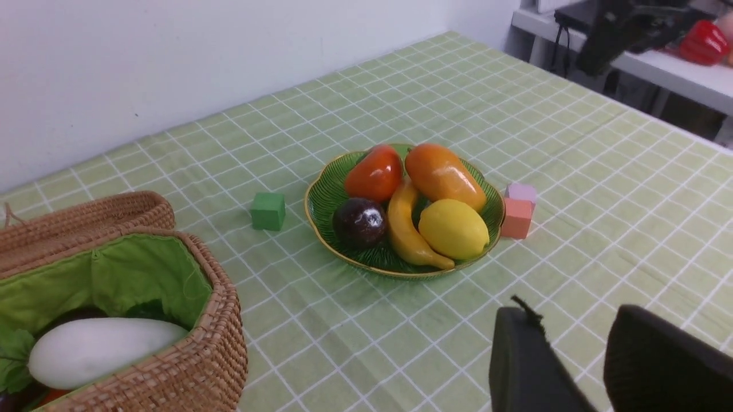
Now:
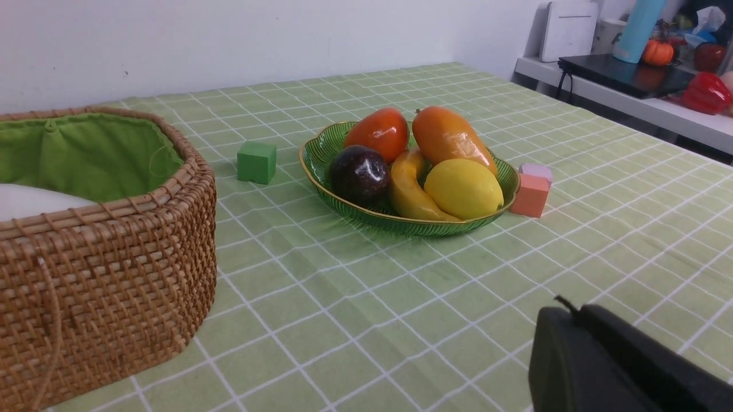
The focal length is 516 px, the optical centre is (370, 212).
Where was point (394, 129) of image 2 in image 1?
[389, 168]
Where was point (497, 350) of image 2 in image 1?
[482, 395]
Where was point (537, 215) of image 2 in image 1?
[523, 236]
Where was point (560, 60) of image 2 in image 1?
[556, 13]
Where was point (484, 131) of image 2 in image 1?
[477, 131]
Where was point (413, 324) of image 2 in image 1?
[412, 375]
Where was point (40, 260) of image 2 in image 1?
[118, 409]
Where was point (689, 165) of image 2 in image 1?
[674, 149]
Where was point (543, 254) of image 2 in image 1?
[526, 283]
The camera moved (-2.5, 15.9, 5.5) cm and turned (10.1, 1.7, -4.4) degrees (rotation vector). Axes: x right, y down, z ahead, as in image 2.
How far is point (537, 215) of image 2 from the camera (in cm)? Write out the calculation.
Same point in image 1: (523, 236)
Lens distortion: small
With the camera's turn undone = (523, 236) rotated by (-10.1, -1.7, 4.4) degrees = (504, 340)
Disparity in y = 340 - 215 = 125 px
Pixels from centre = 340 - 212 = 128 px
Depth = (focal length × move down - pixels from centre × move ahead) / disparity = (516 × 15.9 - 128 × 5.5) / 125 = (8204.4 - 704) / 125 = 7500.4 / 125 = 60.0 cm
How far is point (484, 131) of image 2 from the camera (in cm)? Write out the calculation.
Same point in image 1: (477, 131)
Lens distortion: small
With the camera's turn undone = (477, 131) rotated by (-10.1, -1.7, 4.4) degrees = (462, 230)
Disparity in y = 230 - 131 = 99 px
Pixels from centre = 230 - 212 = 18 px
Depth = (focal length × move down - pixels from centre × move ahead) / disparity = (516 × 15.9 - 18 × 5.5) / 99 = (8204.4 - 99) / 99 = 8105.4 / 99 = 81.9 cm
